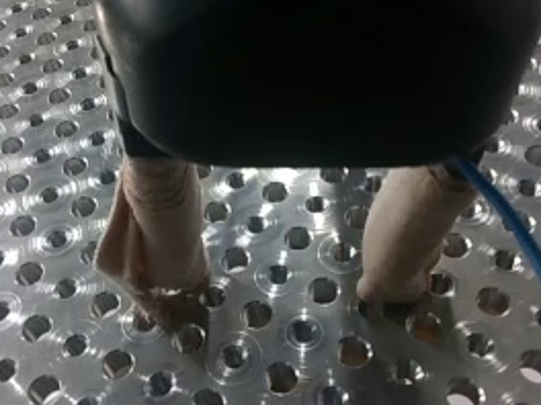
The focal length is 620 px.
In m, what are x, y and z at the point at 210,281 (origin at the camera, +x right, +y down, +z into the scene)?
(-0.018, 0.023, 0.179)

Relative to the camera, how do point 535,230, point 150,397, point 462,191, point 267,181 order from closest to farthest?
point 462,191 < point 150,397 < point 535,230 < point 267,181

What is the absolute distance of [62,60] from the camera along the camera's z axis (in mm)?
255

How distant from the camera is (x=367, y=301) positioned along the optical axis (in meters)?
0.170

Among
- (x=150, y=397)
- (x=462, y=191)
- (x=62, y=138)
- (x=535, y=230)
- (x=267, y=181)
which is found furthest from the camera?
(x=62, y=138)

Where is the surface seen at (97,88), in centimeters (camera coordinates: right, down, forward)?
(-6.7, -4.4, 24.1)

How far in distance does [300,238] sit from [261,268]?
1.6cm

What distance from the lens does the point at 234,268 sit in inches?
7.16

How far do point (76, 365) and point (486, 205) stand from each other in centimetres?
12.6

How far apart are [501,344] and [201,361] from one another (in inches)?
3.04

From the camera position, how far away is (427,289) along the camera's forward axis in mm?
170

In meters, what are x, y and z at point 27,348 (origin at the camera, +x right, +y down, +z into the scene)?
(-0.068, 0.041, 0.171)

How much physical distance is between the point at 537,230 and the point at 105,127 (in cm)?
14.8

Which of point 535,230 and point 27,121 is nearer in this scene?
point 535,230

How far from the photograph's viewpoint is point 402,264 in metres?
0.150

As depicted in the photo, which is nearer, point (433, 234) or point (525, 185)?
point (433, 234)

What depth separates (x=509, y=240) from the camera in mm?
179

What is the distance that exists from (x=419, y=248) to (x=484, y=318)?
35 mm

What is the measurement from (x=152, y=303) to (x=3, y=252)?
0.195 feet

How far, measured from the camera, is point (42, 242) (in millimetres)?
195

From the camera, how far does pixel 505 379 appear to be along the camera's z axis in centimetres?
15.3

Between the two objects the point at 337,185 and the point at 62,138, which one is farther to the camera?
the point at 62,138

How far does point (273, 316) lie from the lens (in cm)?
17.0
